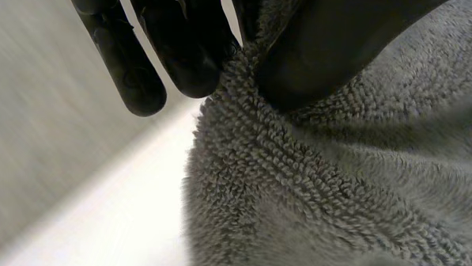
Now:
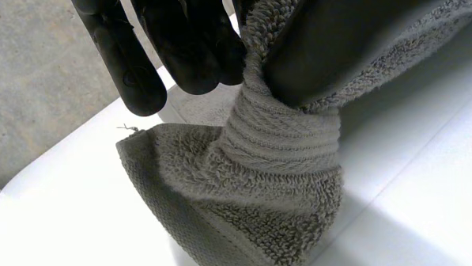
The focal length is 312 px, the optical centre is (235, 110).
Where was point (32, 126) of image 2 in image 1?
out of view
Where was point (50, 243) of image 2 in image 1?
out of view
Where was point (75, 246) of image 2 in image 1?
out of view
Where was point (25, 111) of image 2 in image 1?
out of view
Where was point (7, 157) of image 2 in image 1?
out of view
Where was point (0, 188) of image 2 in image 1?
out of view
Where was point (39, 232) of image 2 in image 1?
out of view
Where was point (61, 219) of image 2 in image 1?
out of view
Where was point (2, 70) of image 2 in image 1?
out of view
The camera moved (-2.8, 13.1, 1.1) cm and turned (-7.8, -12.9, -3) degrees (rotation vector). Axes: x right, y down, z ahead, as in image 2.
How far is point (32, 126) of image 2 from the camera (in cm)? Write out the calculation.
Same point in image 1: out of view, so can't triangulate
Depth by eye: about 55.8 cm
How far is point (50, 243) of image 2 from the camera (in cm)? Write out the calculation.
Same point in image 1: out of view, so can't triangulate
Depth by eye: about 32.9 cm
